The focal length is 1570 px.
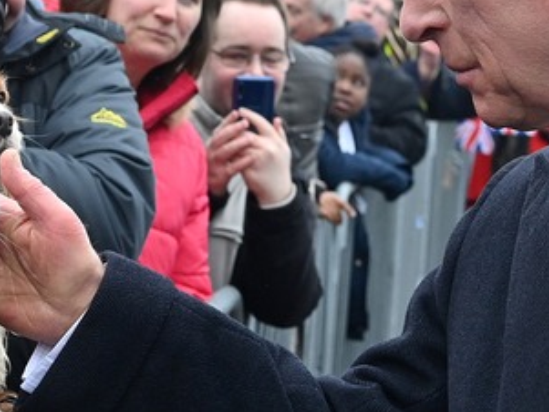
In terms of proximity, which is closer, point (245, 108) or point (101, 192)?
point (101, 192)

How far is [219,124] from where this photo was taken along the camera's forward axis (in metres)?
5.78

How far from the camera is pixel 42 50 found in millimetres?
3965

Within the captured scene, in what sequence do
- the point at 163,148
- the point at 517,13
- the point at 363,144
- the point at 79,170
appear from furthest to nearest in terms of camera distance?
the point at 363,144, the point at 163,148, the point at 79,170, the point at 517,13

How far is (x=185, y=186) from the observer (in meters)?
4.67

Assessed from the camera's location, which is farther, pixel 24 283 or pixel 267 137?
pixel 267 137

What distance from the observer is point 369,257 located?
833 cm

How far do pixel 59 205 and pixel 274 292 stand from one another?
265 centimetres

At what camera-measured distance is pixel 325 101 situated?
6.97 meters

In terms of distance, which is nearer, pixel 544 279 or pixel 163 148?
pixel 544 279

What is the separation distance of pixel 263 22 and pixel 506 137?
6288 mm

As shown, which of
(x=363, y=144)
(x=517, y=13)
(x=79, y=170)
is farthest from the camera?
(x=363, y=144)

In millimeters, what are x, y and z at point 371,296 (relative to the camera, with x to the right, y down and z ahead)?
(533, 501, 8824)

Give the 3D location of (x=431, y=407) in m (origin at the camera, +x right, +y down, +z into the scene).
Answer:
(0.28, 0.36, 2.87)

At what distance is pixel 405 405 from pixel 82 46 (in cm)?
159

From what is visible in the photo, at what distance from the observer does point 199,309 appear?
2.76m

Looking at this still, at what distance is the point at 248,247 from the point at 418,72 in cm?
650

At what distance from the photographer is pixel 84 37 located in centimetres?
411

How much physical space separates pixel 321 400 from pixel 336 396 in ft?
0.14

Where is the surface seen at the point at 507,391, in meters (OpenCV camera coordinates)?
(0.36, 0.29, 2.51)

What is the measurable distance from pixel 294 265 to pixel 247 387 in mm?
2507

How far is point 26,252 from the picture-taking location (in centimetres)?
271

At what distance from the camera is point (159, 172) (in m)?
4.64
